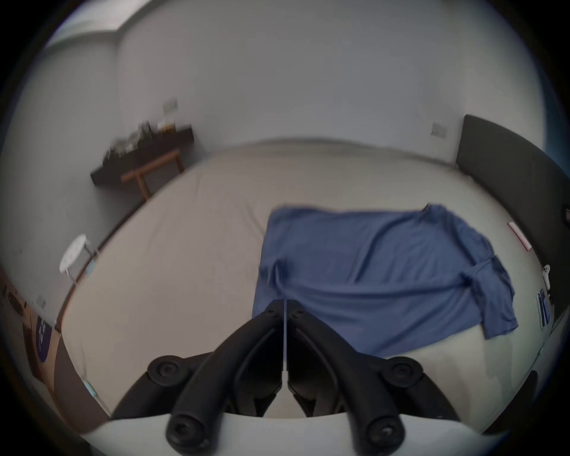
As far as I can tell, the spot at (257,235) is 376 mm from the camera.
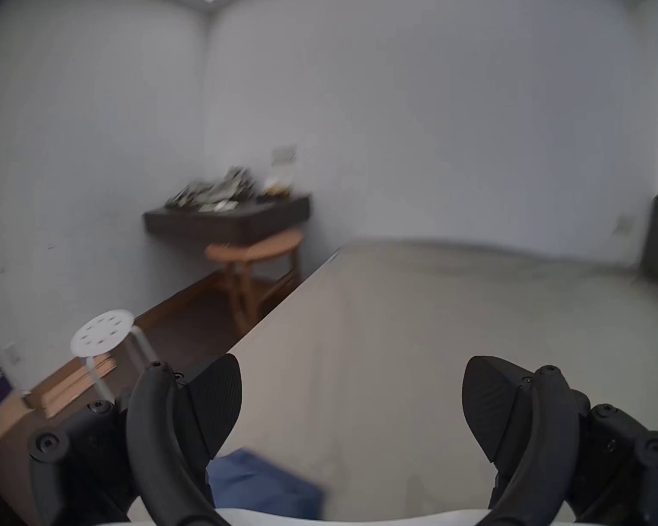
As far as I can tell, the spot at (433,200) is 1187 mm from the camera.
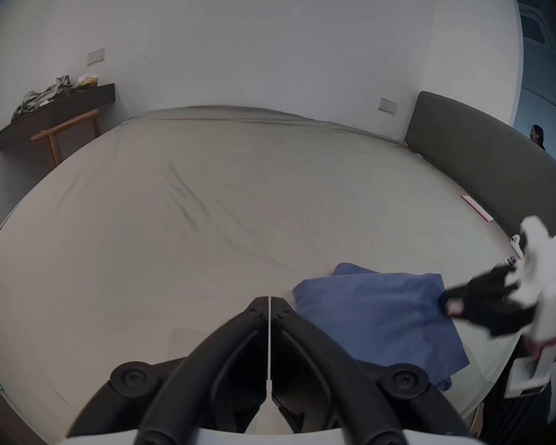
As far as I can tell, the spot at (399,224) is 404 mm from the camera.
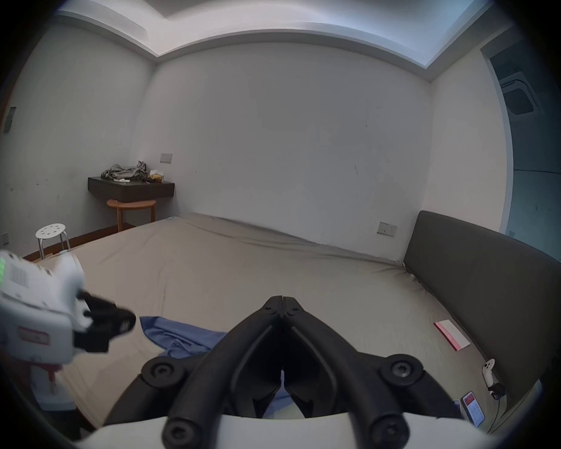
As far as I can tell, the spot at (226,295) is 576 mm from the camera.
